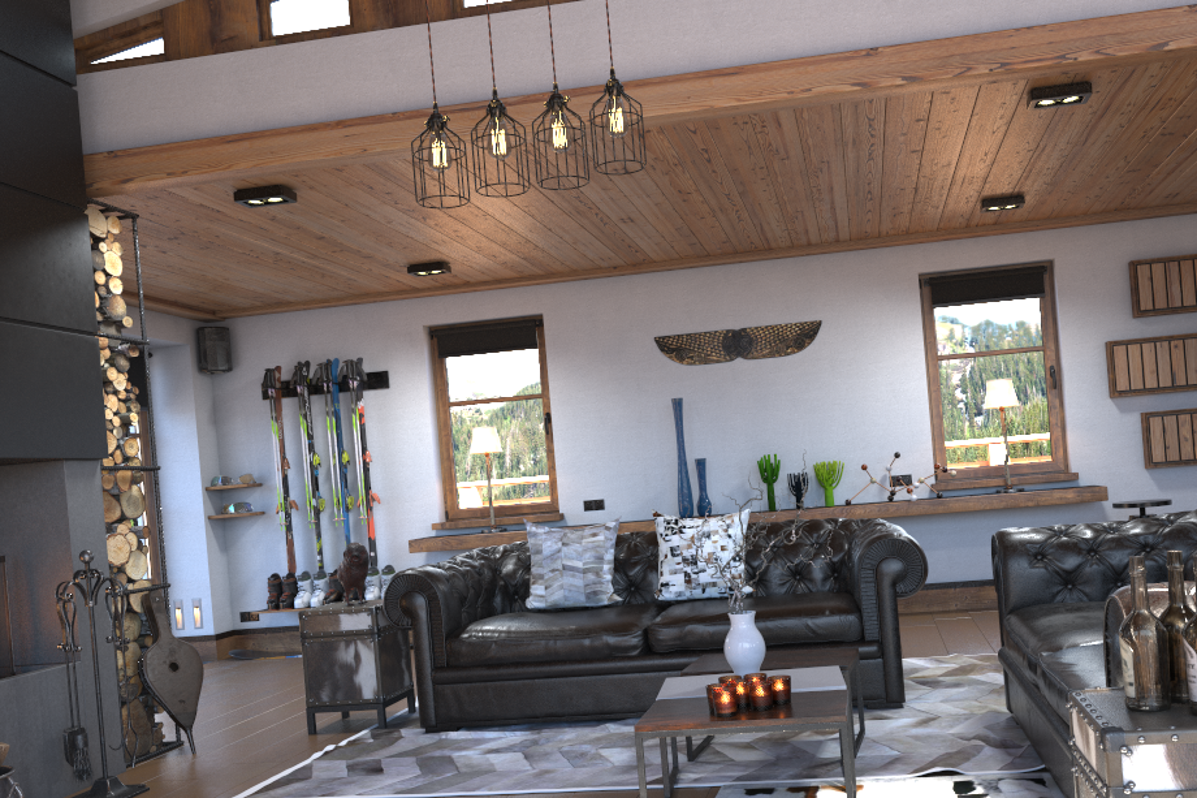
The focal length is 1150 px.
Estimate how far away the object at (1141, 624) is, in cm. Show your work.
Opposite edges: (1136, 556), (1148, 710)
True size ≈ 28.9 cm
Size in pixels = sqrt((1148 - 1136)^2 + (710 - 556)^2) = 154 px
Depth = focal length * true size / size in pixels = 1150 * 28.9 / 154 = 215.8 cm
